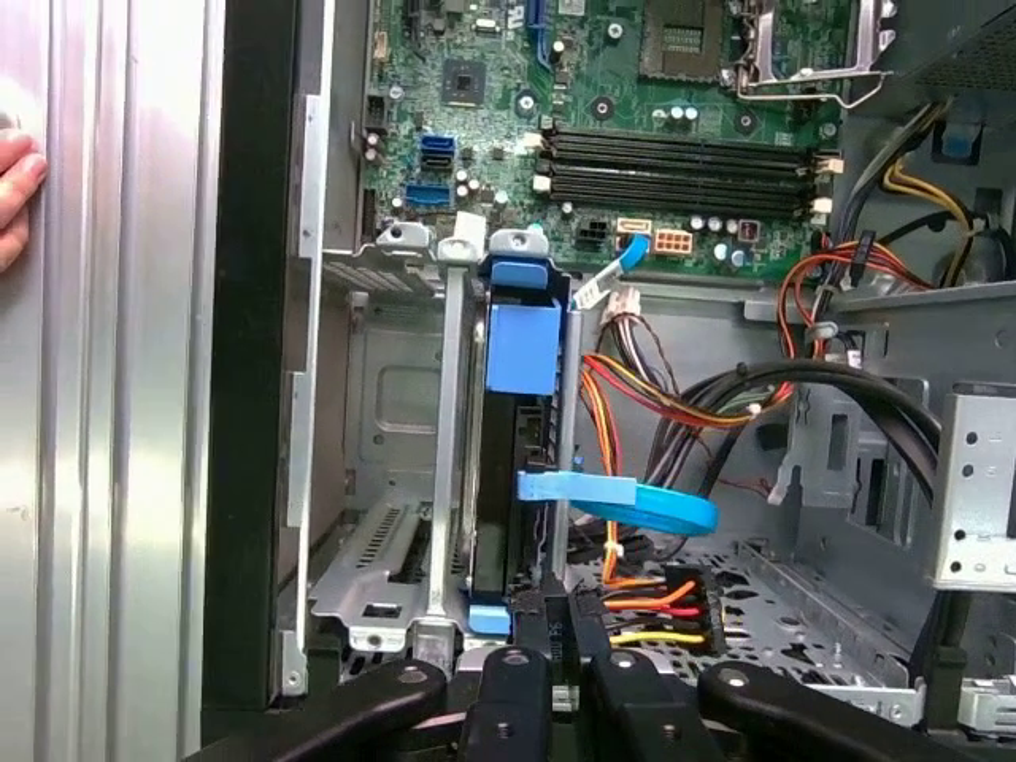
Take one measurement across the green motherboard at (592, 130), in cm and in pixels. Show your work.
Real size ~ 24.4 cm
Opposite edges: (366, 117), (836, 145)
Size in pixels = sqrt((836 - 366)**2 + (145 - 117)**2) = 471 px
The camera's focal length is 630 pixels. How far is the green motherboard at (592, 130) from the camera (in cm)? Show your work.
Distance = focal length * real size / size in pixels = 630 * 24.4 / 471 = 32.6 cm
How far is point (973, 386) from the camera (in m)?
0.22
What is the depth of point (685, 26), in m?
0.32
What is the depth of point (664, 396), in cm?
28.3
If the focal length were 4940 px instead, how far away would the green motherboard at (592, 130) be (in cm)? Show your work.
Distance = focal length * real size / size in pixels = 4940 * 24.4 / 471 = 255.9 cm
